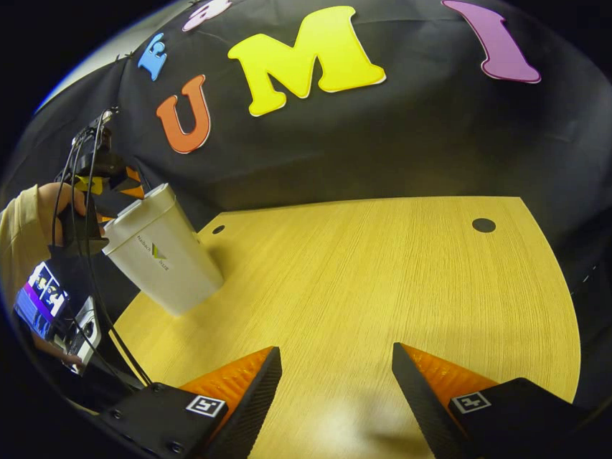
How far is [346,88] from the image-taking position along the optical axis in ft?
1.368

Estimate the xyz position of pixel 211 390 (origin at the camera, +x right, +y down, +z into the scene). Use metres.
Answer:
(-0.050, 0.085, 0.079)

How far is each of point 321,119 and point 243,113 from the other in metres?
0.237

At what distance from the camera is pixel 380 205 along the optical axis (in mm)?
608

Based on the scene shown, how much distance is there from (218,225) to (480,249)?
87.1 cm

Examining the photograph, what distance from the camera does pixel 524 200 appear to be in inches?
15.95

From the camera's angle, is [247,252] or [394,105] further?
[247,252]

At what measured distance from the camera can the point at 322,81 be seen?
42.3 cm

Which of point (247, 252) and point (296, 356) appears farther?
point (247, 252)

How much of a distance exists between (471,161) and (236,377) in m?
0.606

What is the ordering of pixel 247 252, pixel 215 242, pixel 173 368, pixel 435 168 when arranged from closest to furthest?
pixel 173 368 → pixel 435 168 → pixel 247 252 → pixel 215 242

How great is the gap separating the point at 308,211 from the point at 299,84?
419mm

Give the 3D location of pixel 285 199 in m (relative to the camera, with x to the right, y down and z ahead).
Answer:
(-0.067, -0.113, 0.751)

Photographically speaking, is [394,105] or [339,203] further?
[339,203]

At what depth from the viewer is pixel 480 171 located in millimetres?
434

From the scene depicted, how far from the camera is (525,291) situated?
234 millimetres

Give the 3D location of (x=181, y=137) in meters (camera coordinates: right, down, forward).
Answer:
(-0.486, -0.406, 0.731)

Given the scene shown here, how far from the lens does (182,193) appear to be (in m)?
0.927

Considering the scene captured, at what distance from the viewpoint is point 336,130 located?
505 millimetres

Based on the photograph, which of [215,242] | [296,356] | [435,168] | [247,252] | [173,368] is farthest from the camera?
[215,242]

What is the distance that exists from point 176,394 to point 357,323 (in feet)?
0.981

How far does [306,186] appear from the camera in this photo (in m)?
0.686

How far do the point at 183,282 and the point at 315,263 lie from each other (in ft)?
1.024
